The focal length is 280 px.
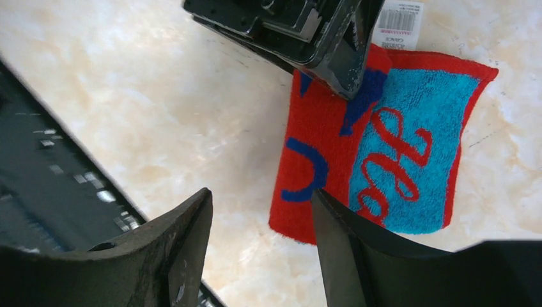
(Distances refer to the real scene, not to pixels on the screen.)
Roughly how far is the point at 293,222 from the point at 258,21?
0.125 m

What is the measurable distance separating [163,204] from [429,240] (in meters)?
0.212

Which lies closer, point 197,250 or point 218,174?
point 197,250

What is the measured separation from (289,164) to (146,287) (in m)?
0.117

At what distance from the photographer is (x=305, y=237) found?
17.9cm

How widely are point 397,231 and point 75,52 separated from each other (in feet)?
0.875

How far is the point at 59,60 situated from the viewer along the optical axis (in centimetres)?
20.2

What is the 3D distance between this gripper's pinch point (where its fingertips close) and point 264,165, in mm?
62

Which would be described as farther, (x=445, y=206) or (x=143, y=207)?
(x=143, y=207)

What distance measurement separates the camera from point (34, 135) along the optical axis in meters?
0.210

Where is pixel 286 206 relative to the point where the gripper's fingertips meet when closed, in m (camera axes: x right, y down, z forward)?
(0.013, 0.013, 0.030)

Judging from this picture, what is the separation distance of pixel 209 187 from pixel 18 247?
0.162 metres

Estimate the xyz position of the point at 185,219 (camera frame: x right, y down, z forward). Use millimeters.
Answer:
(-31, 23, 99)

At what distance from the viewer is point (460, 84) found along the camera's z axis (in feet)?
0.577

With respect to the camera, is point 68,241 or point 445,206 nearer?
point 445,206

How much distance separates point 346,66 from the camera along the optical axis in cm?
13.5

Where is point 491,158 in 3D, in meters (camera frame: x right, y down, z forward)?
(0.164, 0.002, 0.204)

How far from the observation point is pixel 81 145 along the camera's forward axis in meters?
0.212

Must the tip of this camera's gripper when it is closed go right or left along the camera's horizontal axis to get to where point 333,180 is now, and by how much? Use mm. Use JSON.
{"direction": "right", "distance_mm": 43}

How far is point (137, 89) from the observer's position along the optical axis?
20.3cm

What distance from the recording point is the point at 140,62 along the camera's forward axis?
20.0 cm

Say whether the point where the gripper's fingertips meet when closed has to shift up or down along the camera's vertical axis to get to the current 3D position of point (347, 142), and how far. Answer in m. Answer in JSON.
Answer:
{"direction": "up", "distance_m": 0.028}

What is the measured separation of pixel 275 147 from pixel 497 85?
0.542 feet

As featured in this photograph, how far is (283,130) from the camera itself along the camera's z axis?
0.672ft

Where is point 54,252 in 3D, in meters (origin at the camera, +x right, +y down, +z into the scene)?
(-0.174, 0.078, 0.220)

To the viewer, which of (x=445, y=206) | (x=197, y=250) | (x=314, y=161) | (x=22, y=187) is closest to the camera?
(x=197, y=250)

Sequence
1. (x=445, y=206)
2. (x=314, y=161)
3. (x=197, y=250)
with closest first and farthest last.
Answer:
(x=197, y=250)
(x=314, y=161)
(x=445, y=206)
